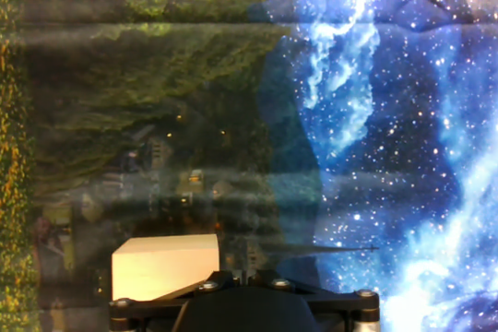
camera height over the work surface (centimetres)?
The lens's height over the work surface is 21.9 cm.
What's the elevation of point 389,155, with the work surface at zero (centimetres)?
Relative to the work surface, the height of point 389,155 is 0.0 cm.
